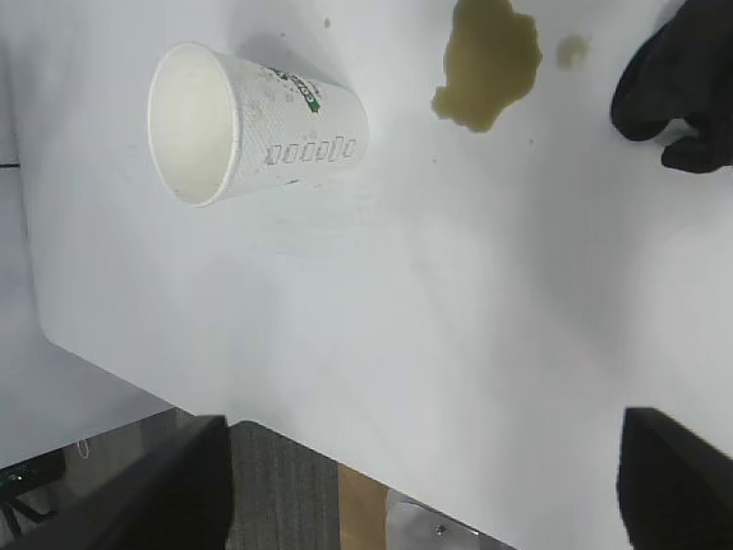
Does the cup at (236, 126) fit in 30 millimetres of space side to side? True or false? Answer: False.
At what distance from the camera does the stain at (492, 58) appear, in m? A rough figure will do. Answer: About 0.37 metres.
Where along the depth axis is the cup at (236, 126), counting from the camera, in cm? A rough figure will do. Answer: About 33 centimetres.
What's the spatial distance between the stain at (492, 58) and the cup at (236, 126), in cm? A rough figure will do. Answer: About 14 centimetres.
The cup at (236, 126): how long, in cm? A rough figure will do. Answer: About 12 centimetres.
